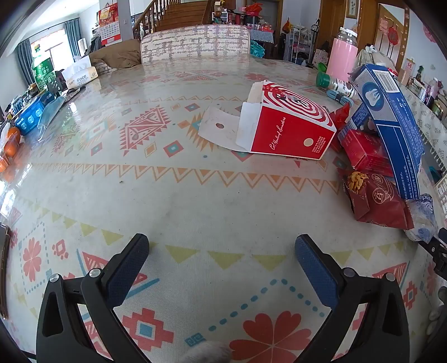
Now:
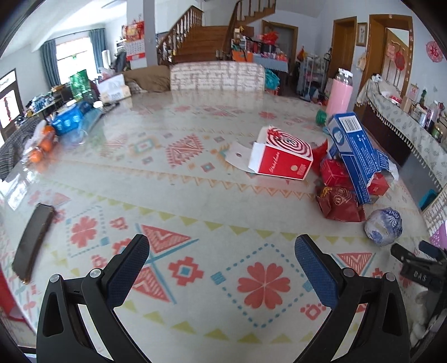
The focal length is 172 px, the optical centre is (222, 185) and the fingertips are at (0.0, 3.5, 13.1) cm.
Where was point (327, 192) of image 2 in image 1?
[363, 182]
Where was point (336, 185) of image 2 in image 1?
[367, 169]
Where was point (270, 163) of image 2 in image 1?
[270, 135]
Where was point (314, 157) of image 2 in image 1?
[335, 127]
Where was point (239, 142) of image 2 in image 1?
[220, 108]
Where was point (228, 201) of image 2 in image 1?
[205, 205]
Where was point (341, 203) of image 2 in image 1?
[384, 200]
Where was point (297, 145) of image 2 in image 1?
[310, 108]
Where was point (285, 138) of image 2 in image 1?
[291, 96]
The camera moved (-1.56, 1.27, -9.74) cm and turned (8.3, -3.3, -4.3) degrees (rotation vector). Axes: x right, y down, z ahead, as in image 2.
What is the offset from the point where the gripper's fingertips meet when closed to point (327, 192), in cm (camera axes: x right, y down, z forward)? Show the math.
In image 1: (363, 182)
Lens distortion: too large to triangulate
Depth by eye ≈ 19.7 cm
Right of the camera ≈ 13.9 cm
Down from the camera ≈ 0.9 cm
From the fingertips = (right, down, depth) − fingertips = (13.9, 0.9, 19.7) − (0.0, 3.5, 13.1) = (13.9, -2.6, 6.6) cm
Is that point where the fingertips would close? no
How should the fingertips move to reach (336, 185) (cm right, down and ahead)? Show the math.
In image 1: (367, 169)
Lens distortion: too large to triangulate
Depth by eye ≈ 21.5 cm
Right of the camera ≈ 16.9 cm
Down from the camera ≈ 0.0 cm
From the fingertips = (right, down, depth) − fingertips = (16.9, 0.0, 21.5) − (0.0, 3.5, 13.1) = (16.9, -3.5, 8.4) cm
Is that point where the fingertips would close? no
